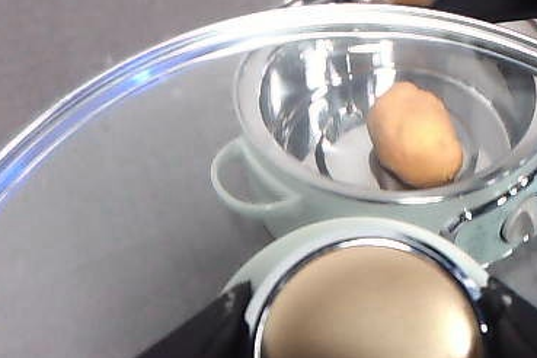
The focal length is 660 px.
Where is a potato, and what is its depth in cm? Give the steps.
Position in the image: (409, 124)
Opposite edges: (376, 150), (450, 121)
Size in pixels = sqrt((450 - 376)**2 + (150 - 121)**2) = 79 px
Physical size ~ 6.0 cm
Depth = focal length * physical size / size in pixels = 660 * 6.0 / 79 = 50.1 cm
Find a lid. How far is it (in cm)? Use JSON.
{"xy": [92, 236], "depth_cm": 55.8}
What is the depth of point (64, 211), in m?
0.575
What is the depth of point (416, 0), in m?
0.547
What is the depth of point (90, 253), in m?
0.548
